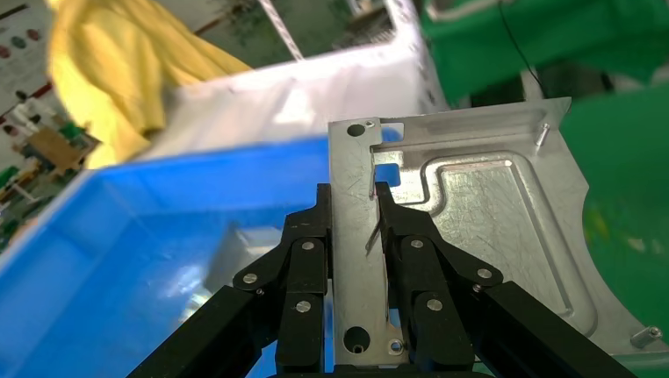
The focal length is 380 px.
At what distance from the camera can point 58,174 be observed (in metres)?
3.300

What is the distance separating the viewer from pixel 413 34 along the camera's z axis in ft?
1.571

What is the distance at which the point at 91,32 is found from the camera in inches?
24.96

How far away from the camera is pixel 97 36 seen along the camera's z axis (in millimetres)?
634

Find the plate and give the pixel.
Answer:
(480,237)
